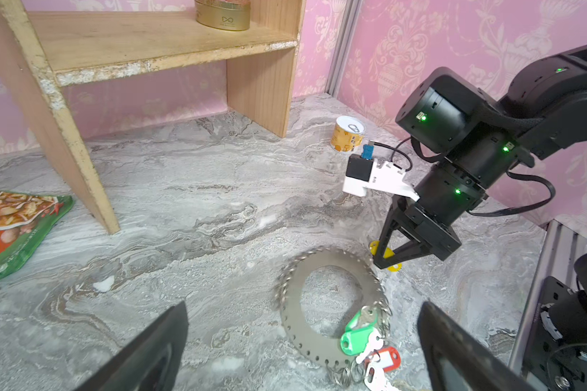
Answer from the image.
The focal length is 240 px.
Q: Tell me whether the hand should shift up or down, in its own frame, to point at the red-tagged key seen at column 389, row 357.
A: Move the gripper down.
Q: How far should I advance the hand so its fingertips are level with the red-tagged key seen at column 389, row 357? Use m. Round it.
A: 0.11 m.
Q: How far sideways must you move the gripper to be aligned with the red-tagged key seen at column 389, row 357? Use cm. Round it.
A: From here, 11 cm to the right.
